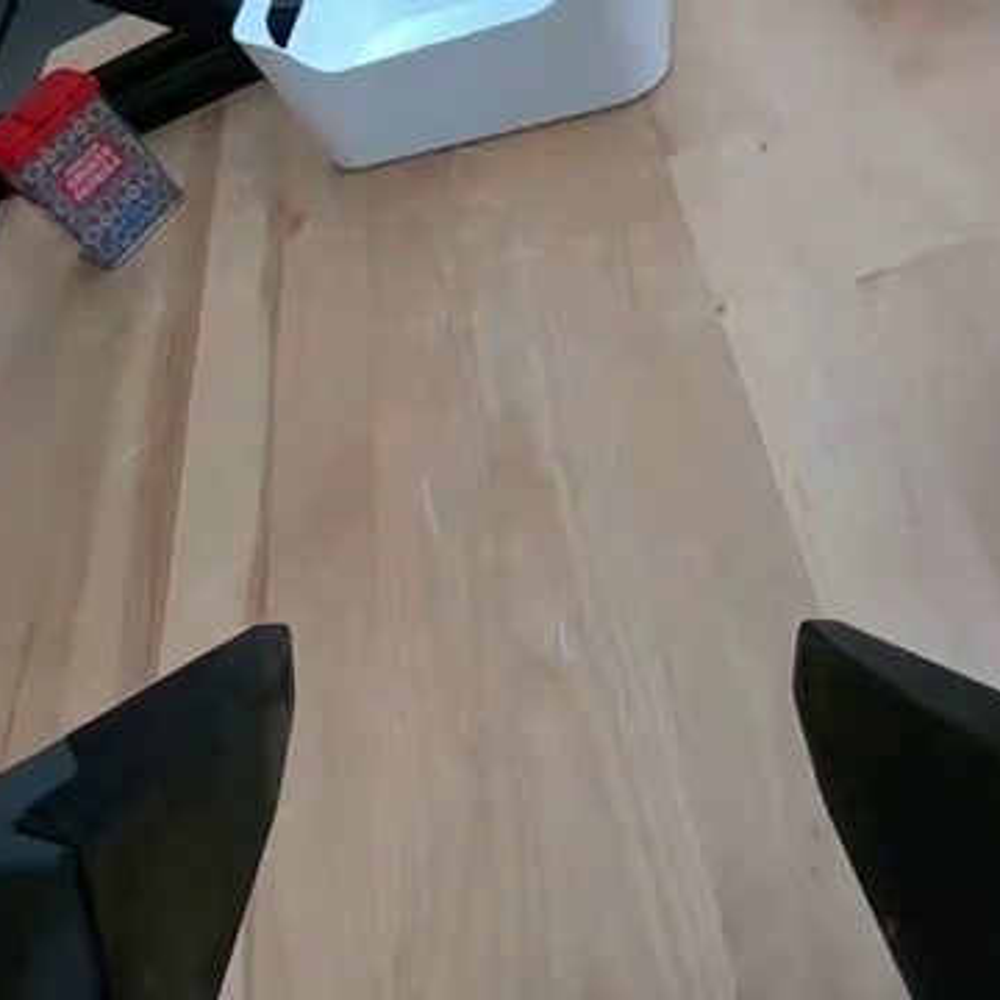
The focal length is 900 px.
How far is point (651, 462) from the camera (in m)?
0.307
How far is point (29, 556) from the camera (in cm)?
40.8
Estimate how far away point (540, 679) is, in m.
0.282
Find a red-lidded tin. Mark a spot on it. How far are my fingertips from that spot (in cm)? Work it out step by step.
Where the fingertips would meet: pixel (545, 658), depth ~ 10.9 cm
Red-lidded tin: pixel (70, 154), depth ~ 46.6 cm
Forward = object depth - fingertip depth = 46.6 - 10.9 = 35.7 cm
Right of the fingertips ~ -21.2 cm
Down from the fingertips ~ -20.1 cm
Distance = sqrt(forward**2 + right**2 + down**2) = sqrt(35.7**2 + (-21.2)**2 + (-20.1)**2) = 46.1 cm
